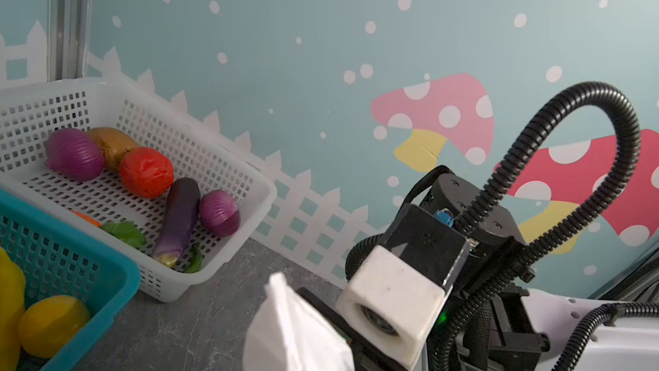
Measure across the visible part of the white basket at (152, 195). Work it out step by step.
Physical size ≈ 36.0 cm
Opposite edges: (1, 90), (235, 252)
Size in the image = sqrt((235 - 1)^2 + (252 - 90)^2) = 285 px
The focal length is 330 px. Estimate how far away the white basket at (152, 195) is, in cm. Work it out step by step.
Distance from the camera = focal length * physical size / size in the image = 330 * 36.0 / 285 = 41.7 cm
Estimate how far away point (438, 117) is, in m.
0.507
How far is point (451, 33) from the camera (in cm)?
45.1
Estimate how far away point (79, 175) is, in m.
0.484
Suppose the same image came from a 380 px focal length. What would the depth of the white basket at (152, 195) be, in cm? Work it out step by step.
Distance from the camera = focal length * physical size / size in the image = 380 * 36.0 / 285 = 48.0 cm
